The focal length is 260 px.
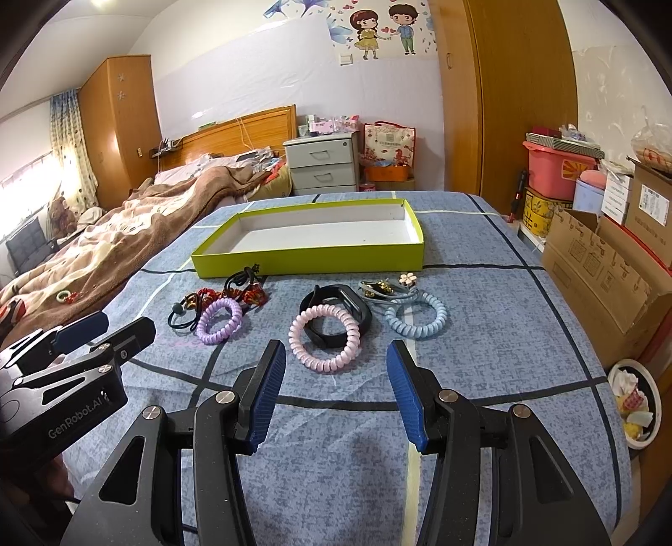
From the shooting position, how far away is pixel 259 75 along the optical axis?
145.3cm

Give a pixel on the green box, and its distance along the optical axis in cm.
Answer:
[311, 256], 26.6 cm

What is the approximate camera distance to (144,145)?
1656 mm

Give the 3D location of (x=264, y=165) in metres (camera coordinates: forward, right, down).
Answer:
(1.510, -0.450, -0.753)

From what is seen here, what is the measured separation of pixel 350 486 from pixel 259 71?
88.57 inches

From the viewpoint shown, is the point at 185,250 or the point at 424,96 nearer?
the point at 185,250

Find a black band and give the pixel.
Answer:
[357, 309]

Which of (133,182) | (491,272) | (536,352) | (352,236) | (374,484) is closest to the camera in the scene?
(374,484)

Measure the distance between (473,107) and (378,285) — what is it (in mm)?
1096

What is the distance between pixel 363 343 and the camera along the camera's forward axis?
0.196 metres

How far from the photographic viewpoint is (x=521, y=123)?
718 millimetres

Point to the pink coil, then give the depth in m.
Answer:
(324, 338), 0.195 m

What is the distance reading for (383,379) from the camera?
6.53 inches

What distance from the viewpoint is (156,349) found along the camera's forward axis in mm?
200

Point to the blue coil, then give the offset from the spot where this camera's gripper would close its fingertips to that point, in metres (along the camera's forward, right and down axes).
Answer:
(416, 315), offset (0.086, 0.070, -0.008)

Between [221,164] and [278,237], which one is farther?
[221,164]

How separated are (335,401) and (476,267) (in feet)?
0.681

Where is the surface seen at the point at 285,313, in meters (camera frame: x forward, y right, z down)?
(0.234, -0.045, 0.029)

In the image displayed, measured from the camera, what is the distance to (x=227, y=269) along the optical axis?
0.950 ft

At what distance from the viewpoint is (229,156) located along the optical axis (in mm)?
1766

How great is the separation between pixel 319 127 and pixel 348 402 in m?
1.754
